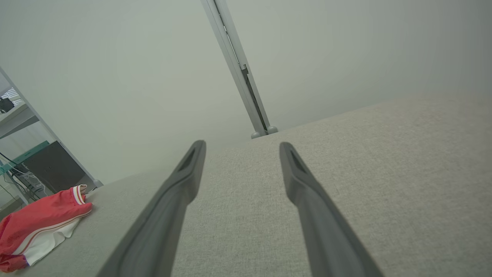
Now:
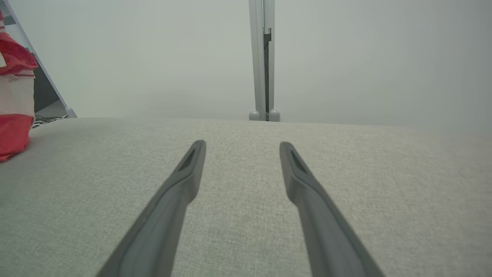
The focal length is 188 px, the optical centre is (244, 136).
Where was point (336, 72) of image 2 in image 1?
[309, 79]
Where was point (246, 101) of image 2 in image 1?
[245, 126]
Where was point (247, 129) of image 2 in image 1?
[248, 146]
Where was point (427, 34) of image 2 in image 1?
[369, 26]
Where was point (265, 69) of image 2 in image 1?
[251, 96]
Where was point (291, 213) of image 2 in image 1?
hidden
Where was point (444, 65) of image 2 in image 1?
[395, 44]
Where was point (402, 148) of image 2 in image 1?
[368, 121]
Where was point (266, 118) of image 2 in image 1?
[266, 134]
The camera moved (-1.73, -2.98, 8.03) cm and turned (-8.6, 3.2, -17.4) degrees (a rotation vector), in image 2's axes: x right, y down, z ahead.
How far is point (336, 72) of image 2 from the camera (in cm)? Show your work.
Same point in image 1: (309, 79)
Lens distortion: small
With the camera's turn undone = (309, 79) rotated by (8.6, -3.2, 17.4) degrees = (319, 70)
Parallax in x = 319 - 336 = -17 px
Pixels from centre = 319 - 244 = 75 px
Depth = (focal length * move right - pixels from centre * move ahead) / parallax = (188 * (-1.73) - 75 * 8.03) / (-17) = (-325.24 - 602.25) / (-17) = -927.49 / (-17) = 54.6 cm
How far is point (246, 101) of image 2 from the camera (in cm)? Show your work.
Same point in image 1: (245, 126)
Lens distortion: small
With the camera's turn undone = (245, 126) rotated by (8.6, -3.2, 17.4) degrees = (242, 97)
Parallax in x = 242 - 246 = -4 px, too small to triangulate
Estimated depth ≈ 65.6 cm
